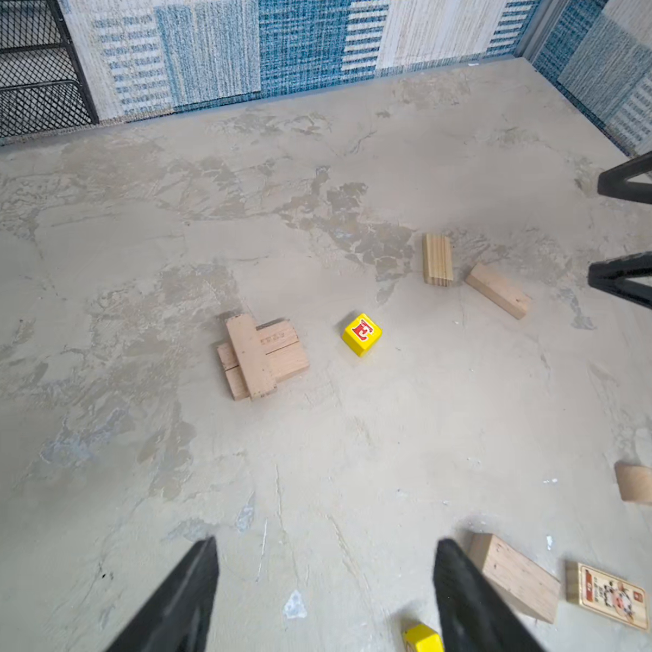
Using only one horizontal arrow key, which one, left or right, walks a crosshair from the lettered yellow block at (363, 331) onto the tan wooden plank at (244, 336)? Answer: Left.
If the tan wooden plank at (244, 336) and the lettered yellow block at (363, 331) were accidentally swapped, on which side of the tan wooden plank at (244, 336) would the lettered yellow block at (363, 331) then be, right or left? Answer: Left.
